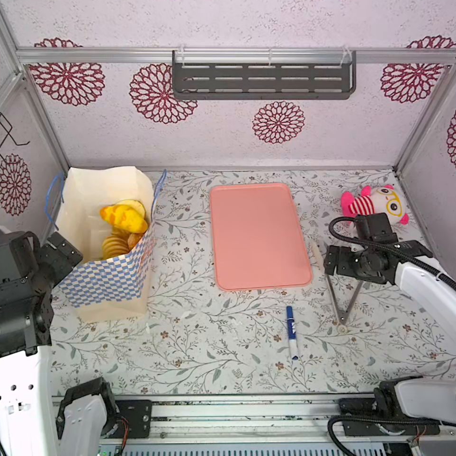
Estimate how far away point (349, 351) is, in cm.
84.7
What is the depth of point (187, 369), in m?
0.823
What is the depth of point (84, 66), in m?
0.987
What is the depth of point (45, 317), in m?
0.456
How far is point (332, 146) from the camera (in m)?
1.228
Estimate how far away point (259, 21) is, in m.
0.898
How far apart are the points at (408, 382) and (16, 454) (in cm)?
62.2
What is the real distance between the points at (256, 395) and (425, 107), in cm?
96.2
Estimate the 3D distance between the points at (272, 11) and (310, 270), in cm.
68.6
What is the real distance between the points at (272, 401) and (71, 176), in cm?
69.4
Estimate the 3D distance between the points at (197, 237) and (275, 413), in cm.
49.6
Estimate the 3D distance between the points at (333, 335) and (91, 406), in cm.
57.0
